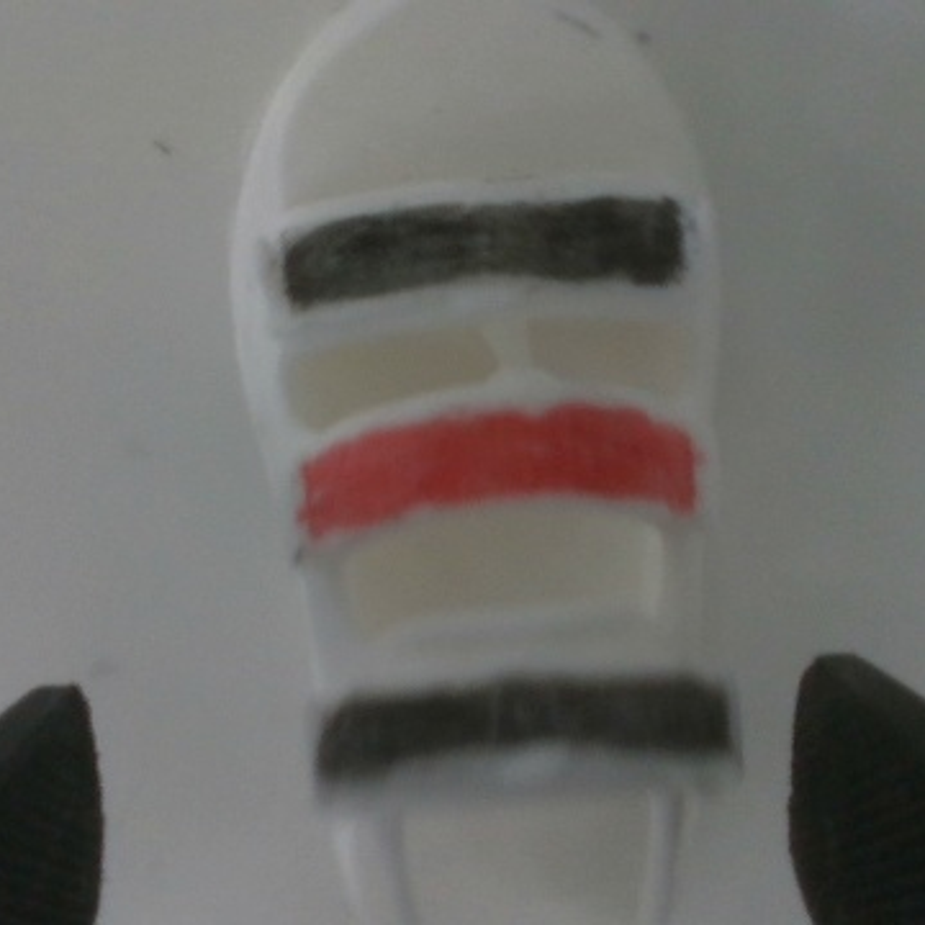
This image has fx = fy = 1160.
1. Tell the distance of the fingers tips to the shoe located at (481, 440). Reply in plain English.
From the fingertips, the distance to the shoe located at (481, 440) comes to 1.4 in.
